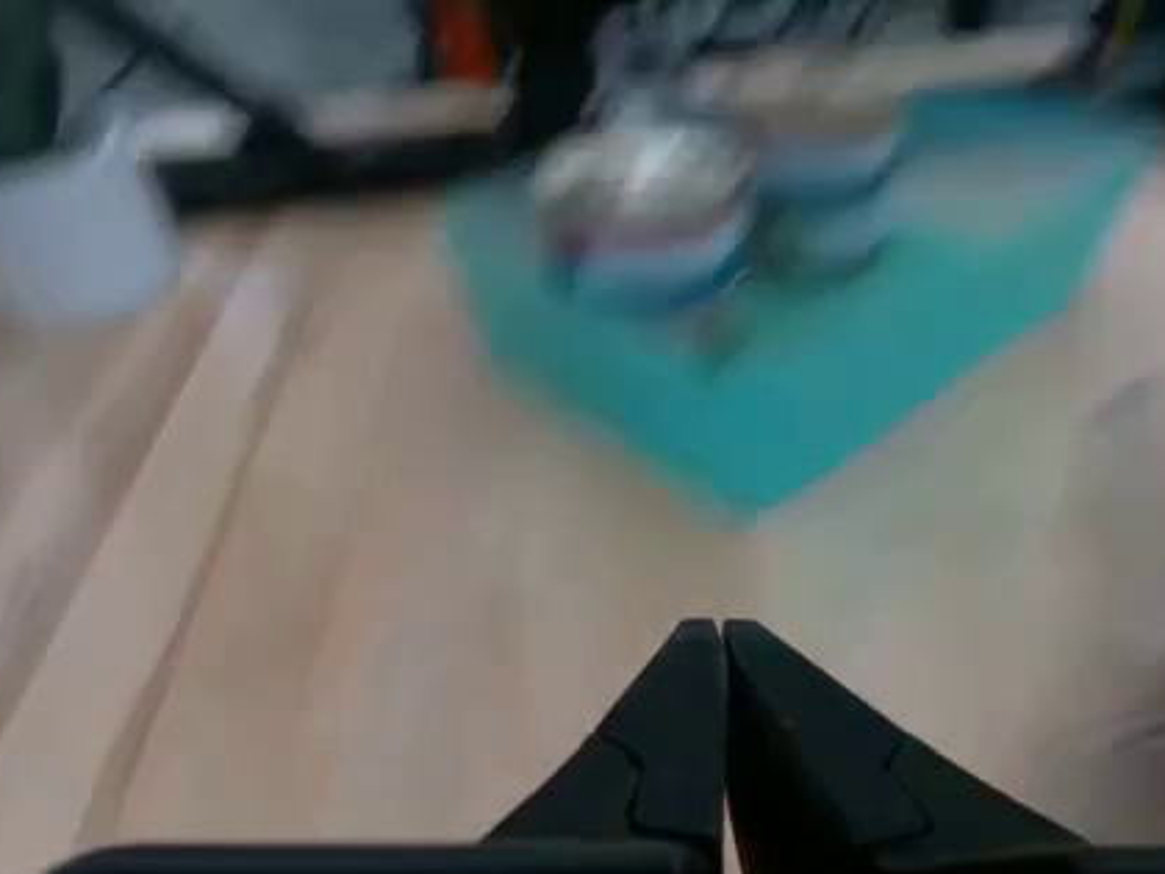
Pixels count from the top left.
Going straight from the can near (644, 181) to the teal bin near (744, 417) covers 4.3 inches.
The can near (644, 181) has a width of 3.4 inches.
